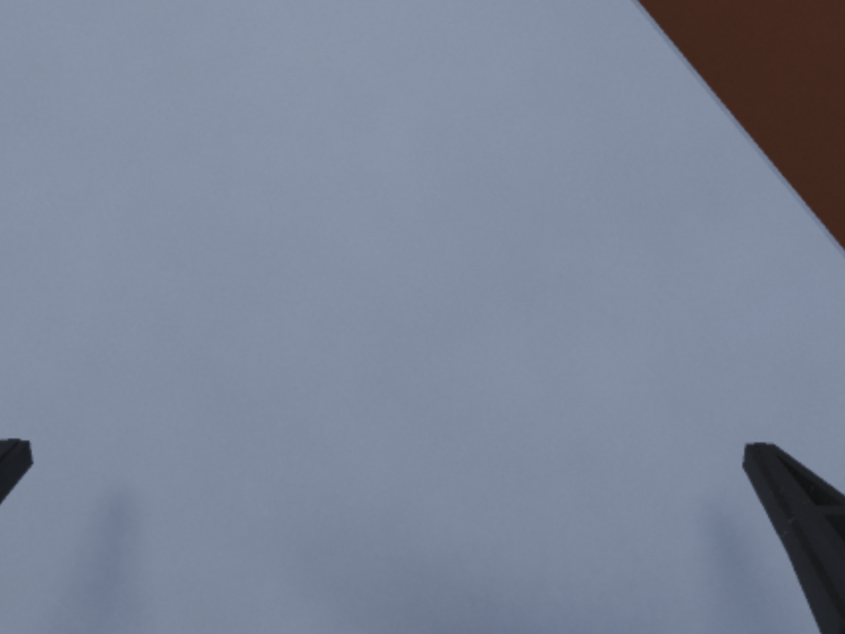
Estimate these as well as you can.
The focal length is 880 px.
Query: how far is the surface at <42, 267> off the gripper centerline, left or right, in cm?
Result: 7.0 cm to the left
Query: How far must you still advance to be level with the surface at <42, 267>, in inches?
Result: 1.8 in
